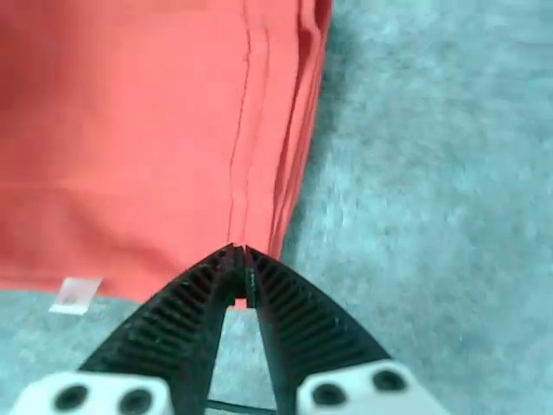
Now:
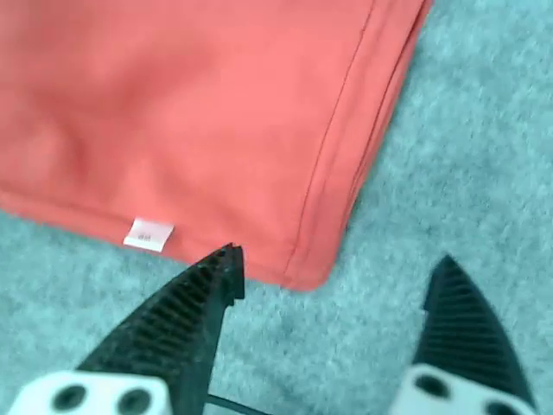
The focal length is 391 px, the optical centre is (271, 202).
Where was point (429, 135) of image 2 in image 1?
[371, 144]
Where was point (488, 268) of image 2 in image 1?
[452, 270]
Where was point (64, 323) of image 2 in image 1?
[49, 347]
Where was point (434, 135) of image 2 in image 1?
[376, 143]
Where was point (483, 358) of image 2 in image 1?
on the gripper
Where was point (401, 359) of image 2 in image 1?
hidden
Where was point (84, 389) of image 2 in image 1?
on the gripper
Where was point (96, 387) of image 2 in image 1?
on the gripper
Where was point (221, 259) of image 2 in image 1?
on the gripper
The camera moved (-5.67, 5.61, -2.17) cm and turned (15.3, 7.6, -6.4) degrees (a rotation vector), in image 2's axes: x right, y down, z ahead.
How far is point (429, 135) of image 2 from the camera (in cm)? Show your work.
Same point in image 1: (371, 144)
Lens distortion: small
Corrected for the turn = (371, 144) rotated by (-15.3, -7.6, 6.4) degrees = (317, 258)
Disparity in y = 258 − 135 = 123 px
Pixels from centre = 258 − 202 = 56 px
Depth = (focal length × move down − pixels from centre × move ahead) ÷ disparity = (391 × 5.61 − 56 × (-2.17)) ÷ 123 = (2193.51 − (-121.52)) ÷ 123 = 2315.03 ÷ 123 = 18.8 cm
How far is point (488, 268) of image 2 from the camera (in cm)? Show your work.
Same point in image 1: (452, 270)
Lens distortion: small
Corrected for the turn = (452, 270) rotated by (-15.3, -7.6, 6.4) degrees = (391, 397)
Disparity in y = 397 − 268 = 129 px
Pixels from centre = 397 − 202 = 195 px
Depth = (focal length × move down − pixels from centre × move ahead) ÷ disparity = (391 × 5.61 − 195 × (-2.17)) ÷ 129 = (2193.51 − (-423.15)) ÷ 129 = 2616.66 ÷ 129 = 20.3 cm
